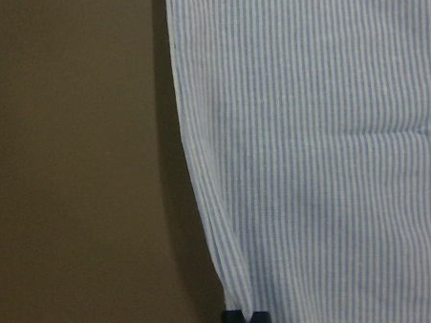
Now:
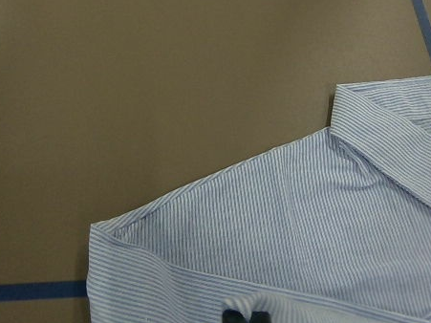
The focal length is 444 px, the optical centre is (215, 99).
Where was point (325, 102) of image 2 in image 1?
out of view
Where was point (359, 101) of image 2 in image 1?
out of view
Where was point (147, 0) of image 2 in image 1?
out of view
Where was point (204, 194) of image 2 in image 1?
out of view
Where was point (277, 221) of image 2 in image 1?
out of view
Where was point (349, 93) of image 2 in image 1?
out of view
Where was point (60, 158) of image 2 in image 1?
out of view
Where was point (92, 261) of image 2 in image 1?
out of view
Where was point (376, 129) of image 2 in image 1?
out of view
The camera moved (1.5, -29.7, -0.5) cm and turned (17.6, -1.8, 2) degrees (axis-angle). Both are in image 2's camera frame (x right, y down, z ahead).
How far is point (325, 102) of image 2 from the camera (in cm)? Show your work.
Same point in image 1: out of view, so can't triangulate
Estimated depth ≈ 35.0 cm
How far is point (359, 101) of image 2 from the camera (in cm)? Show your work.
Same point in image 1: out of view, so can't triangulate
Estimated depth ≈ 34.4 cm
